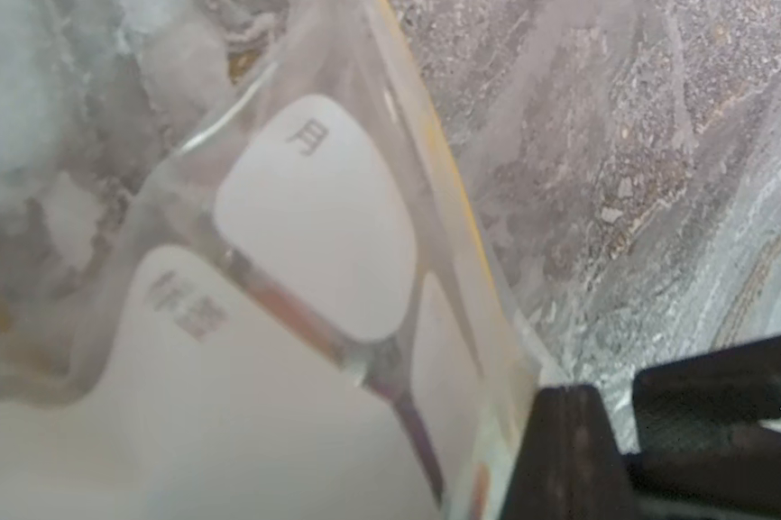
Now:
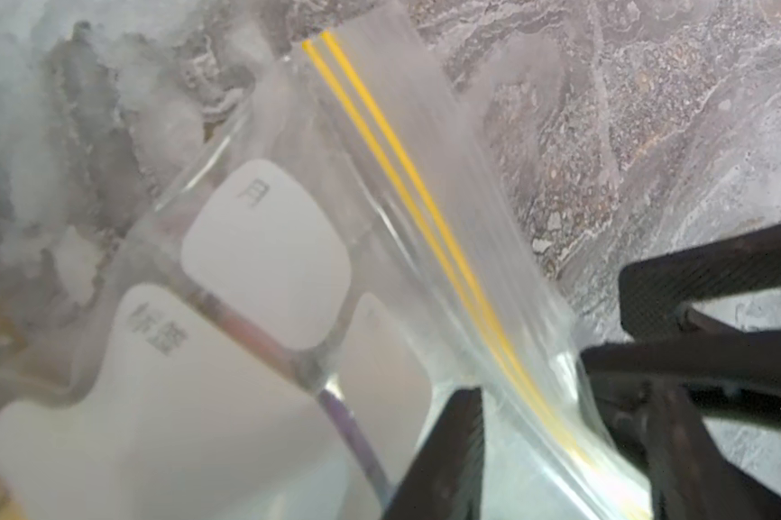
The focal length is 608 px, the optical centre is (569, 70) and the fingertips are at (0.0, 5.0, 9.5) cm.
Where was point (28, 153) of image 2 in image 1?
[9, 79]
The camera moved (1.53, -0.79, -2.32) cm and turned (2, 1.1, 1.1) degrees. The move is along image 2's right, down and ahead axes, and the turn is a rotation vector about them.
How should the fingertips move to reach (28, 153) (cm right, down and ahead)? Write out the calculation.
Match in image 1: (9, 79)
Lens distortion: small
With the camera's turn undone = (9, 79) rotated by (-2, -1.1, -1.1) degrees = (-13, 112)
Parallax in x = -13 - 28 = -41 px
Pixels from centre = -13 - 569 = -582 px
Depth = (focal length * move right - pixels from centre * move ahead) / parallax = (608 * 1.53 - (-582) * (-2.32)) / (-41) = (930.24 - 1350.24) / (-41) = -420 / (-41) = 10.2 cm
Right of the camera = (x - centre x) * depth / focal length = (28 - 569) * 10.2 / 608 = -9.1 cm
Down from the camera = (y - centre y) * depth / focal length = (153 - 70) * 10.2 / 608 = 1.4 cm
From the fingertips = (right, down, depth) - fingertips = (-9.1, 1.4, 10.2) - (0.0, 5.0, 9.5) = (-9.1, -3.6, 0.7) cm
Between the fingers? no
